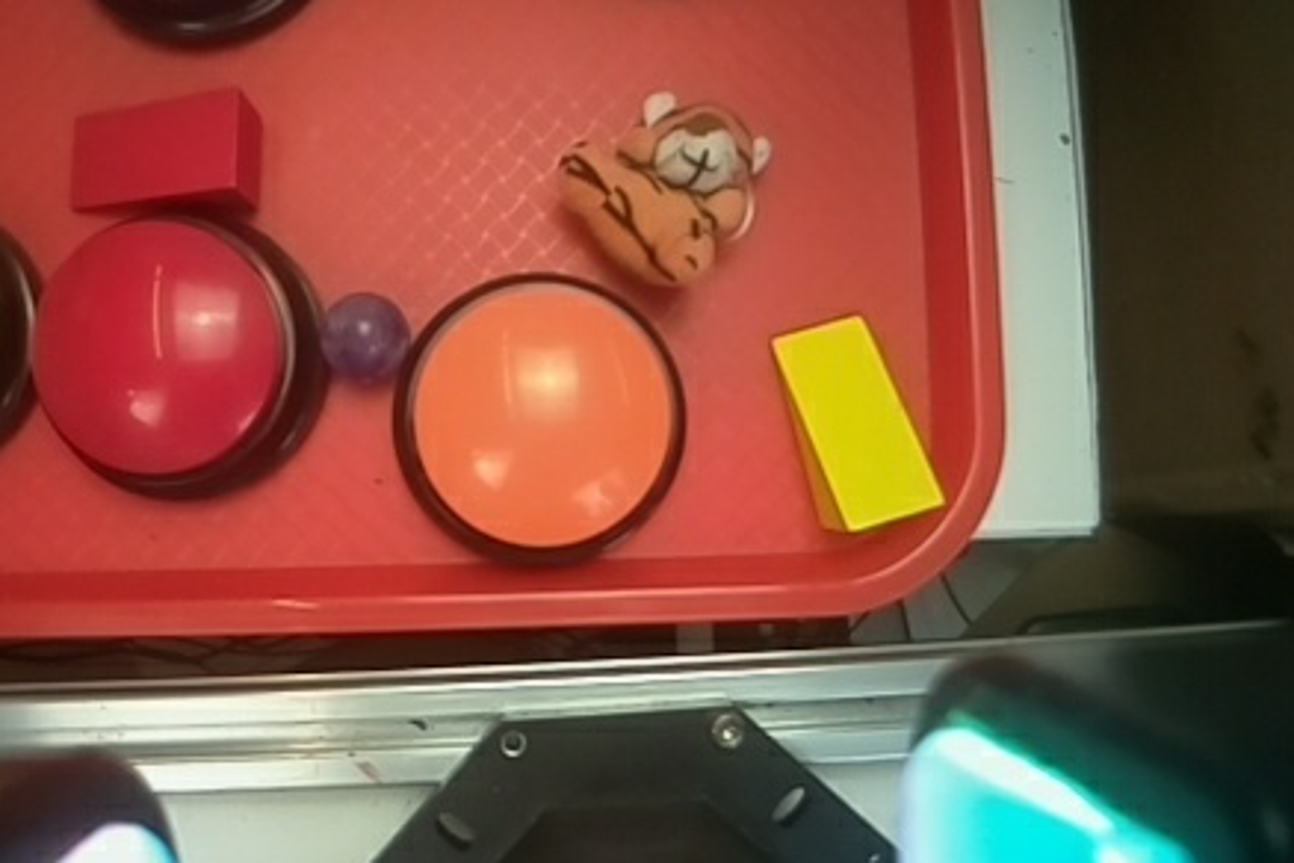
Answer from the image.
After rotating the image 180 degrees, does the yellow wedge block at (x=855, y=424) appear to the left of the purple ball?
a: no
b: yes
b
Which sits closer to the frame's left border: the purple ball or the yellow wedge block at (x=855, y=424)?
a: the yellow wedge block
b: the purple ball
b
